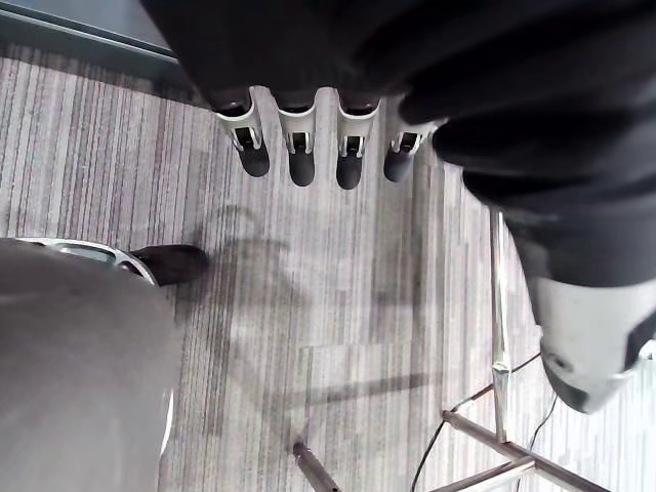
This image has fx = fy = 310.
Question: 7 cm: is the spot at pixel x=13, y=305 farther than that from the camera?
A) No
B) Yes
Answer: B)

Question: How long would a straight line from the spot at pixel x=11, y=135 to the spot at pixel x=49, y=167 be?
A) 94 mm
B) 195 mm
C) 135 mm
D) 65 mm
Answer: D)

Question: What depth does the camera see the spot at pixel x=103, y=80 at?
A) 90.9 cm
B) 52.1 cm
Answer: B)

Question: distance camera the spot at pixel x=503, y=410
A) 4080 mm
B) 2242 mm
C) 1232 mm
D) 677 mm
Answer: D)

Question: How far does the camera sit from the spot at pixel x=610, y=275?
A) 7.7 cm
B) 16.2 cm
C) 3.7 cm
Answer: A)

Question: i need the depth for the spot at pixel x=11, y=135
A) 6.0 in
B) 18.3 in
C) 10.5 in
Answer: B)

